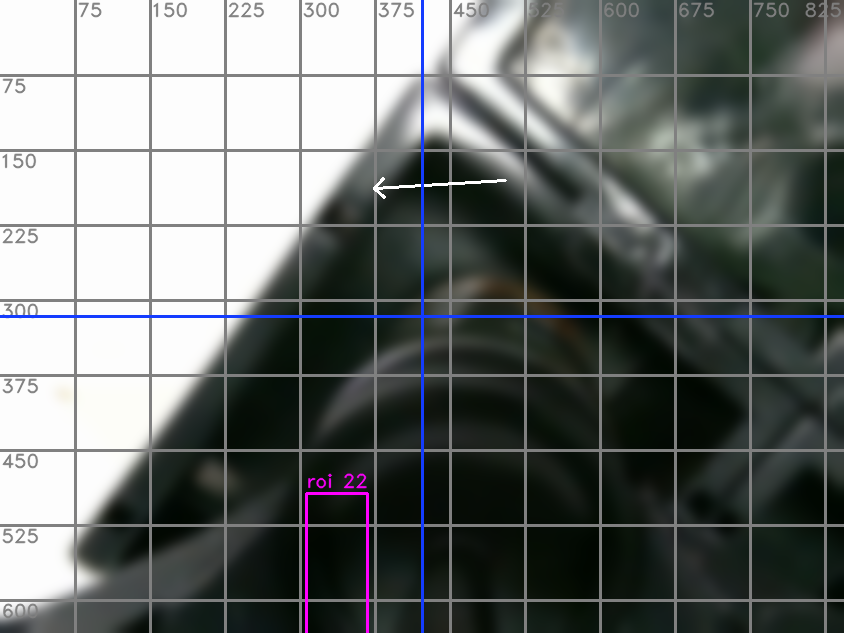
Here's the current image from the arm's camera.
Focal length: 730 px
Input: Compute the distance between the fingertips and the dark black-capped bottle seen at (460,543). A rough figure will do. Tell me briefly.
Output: 0.03 m, roughly.
